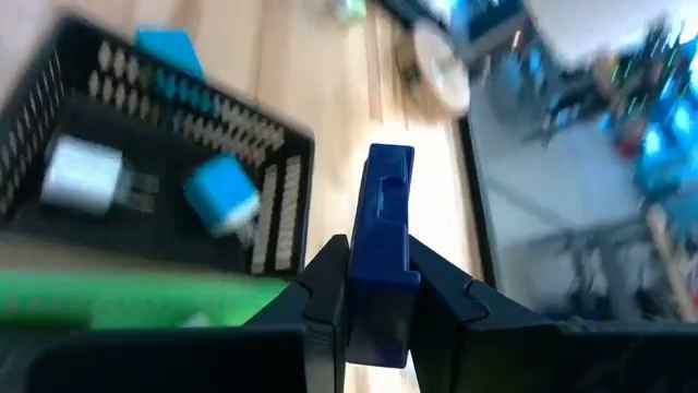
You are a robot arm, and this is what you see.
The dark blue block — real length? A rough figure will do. 7 centimetres
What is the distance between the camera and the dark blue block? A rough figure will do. 8 centimetres
